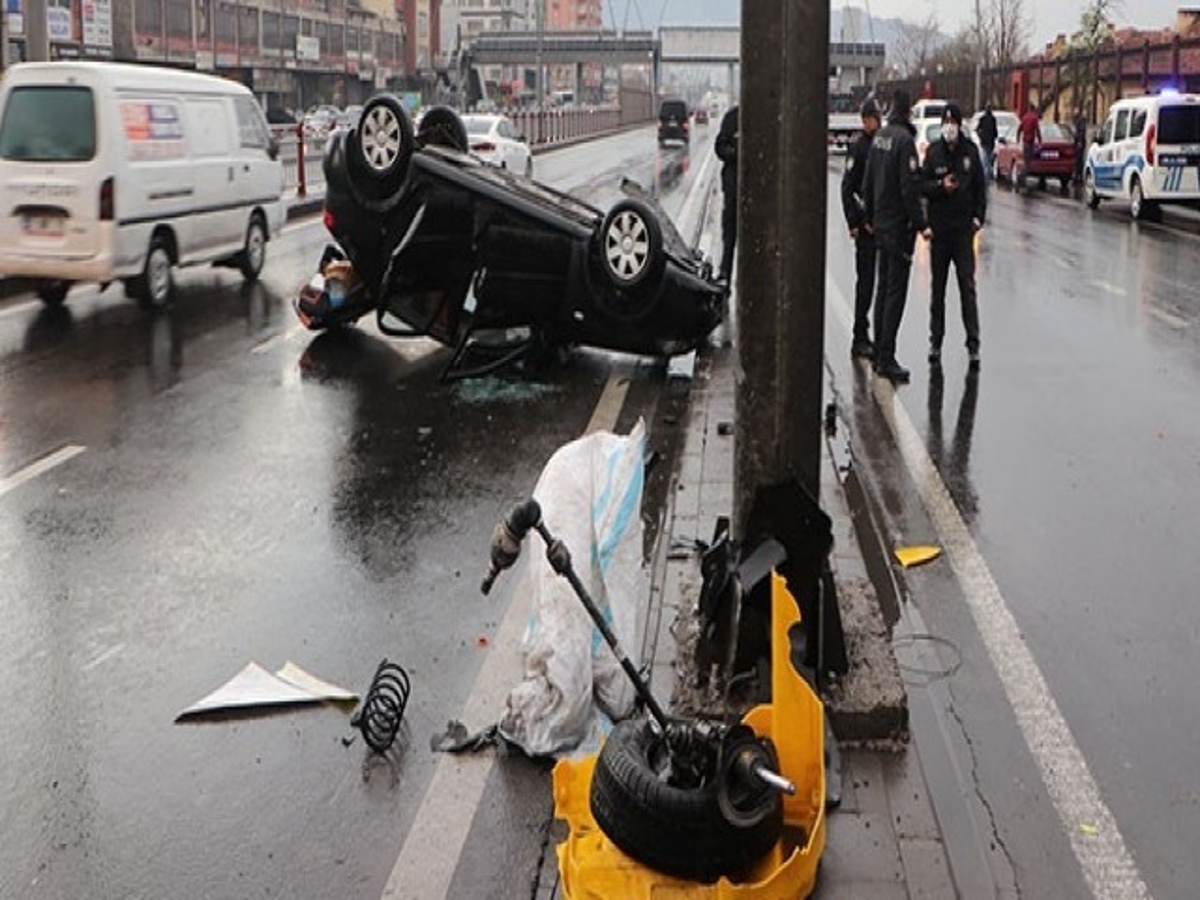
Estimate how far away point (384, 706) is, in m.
4.867
